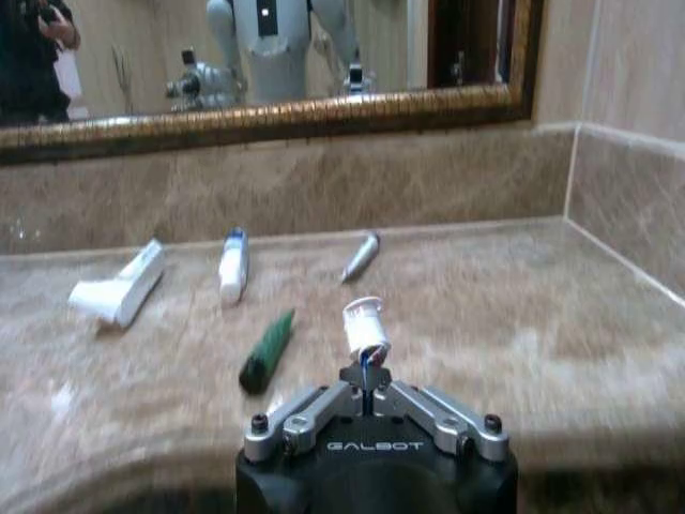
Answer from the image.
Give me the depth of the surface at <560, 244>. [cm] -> roughly 54.1cm
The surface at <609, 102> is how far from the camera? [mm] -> roughly 522mm
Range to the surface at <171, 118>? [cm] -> roughly 57.6cm
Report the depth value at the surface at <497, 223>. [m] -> roughly 0.616m
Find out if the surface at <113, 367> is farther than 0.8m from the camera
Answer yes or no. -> no
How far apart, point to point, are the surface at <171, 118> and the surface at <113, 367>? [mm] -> roughly 330mm
